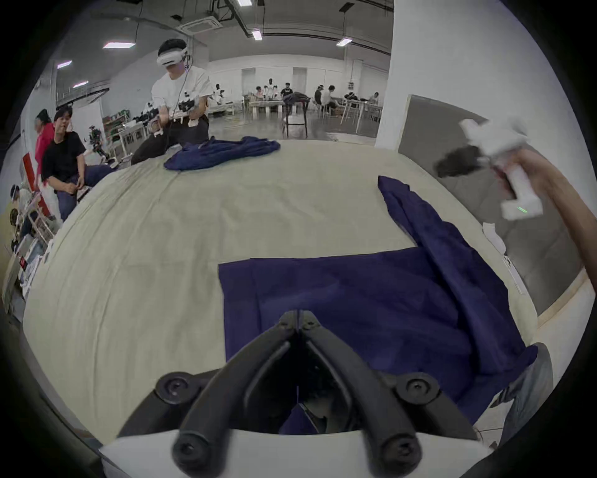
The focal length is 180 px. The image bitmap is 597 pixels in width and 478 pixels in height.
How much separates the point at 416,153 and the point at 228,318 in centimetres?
106.6

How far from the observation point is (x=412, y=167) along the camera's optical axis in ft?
2.32

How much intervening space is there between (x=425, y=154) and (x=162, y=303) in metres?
1.11

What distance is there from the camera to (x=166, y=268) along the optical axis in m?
0.25

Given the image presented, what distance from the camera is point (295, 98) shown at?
7.011 feet

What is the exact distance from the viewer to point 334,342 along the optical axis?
0.08m

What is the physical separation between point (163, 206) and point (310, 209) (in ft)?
1.27

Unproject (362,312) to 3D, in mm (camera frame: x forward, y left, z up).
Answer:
(205, -82, -93)

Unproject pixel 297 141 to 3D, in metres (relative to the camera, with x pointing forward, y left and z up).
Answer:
(0.795, 0.008, 0.488)

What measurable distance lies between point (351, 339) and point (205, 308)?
7.81 inches

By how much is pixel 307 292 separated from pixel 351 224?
197 mm

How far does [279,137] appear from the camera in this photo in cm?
278.0

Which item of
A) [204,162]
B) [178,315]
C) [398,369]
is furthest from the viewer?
[204,162]

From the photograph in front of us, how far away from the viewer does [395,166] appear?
0.67 meters

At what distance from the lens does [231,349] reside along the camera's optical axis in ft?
0.59

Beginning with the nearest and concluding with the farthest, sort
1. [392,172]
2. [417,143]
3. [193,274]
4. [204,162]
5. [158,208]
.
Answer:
[193,274], [158,208], [204,162], [392,172], [417,143]

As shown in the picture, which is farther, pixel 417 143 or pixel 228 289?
pixel 417 143

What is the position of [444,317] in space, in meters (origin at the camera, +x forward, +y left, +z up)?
(0.195, -0.227, -0.122)

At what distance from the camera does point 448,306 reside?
0.21 metres

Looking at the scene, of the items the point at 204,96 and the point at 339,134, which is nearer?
the point at 204,96

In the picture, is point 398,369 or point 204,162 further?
point 204,162

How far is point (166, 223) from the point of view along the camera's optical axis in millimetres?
331

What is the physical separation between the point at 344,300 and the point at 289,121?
3002 millimetres
